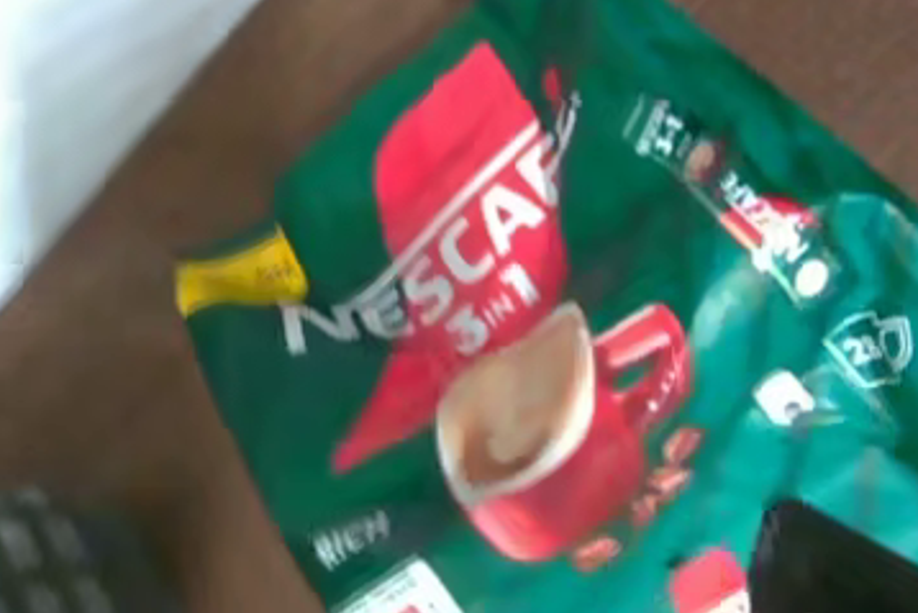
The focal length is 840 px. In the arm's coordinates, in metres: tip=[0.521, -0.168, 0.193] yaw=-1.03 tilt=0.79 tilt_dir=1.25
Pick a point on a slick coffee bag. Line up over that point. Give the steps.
Slick coffee bag: pixel (560, 442)
Where the gripper would land: (619, 446)
Gap right in the picture ≈ -0.013 m
Gap up in the picture ≈ 0.001 m
Picture right, in the arm's axes = (cos(yaw), sin(yaw)) = (cos(-1.03), sin(-1.03)) = (0.515, -0.857)
Picture up, in the arm's axes = (-sin(yaw), cos(yaw)) = (0.857, 0.515)
Move = gap right · picture right + gap up · picture up = -0.013 · (0.515, -0.857) + 0.001 · (0.857, 0.515) = (-0.006, 0.012) m
New position = tip + move = (0.521, -0.168) + (-0.006, 0.012) = (0.515, -0.156) m
Length of the move = √((-0.006)² + 0.012²) = 0.013 m
Lined up already (within 0.02 m)? 0.013 < 0.02, so yes
